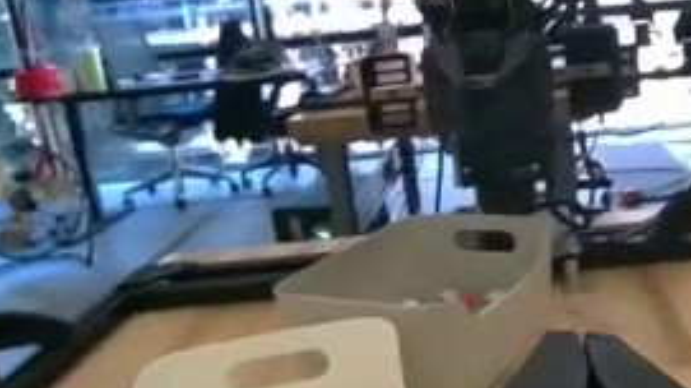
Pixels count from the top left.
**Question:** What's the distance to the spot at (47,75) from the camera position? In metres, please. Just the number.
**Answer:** 4.63

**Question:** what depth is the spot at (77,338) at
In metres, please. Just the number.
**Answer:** 0.75

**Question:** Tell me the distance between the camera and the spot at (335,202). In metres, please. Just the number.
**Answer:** 2.24

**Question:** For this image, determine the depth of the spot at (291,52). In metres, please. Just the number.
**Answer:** 4.72

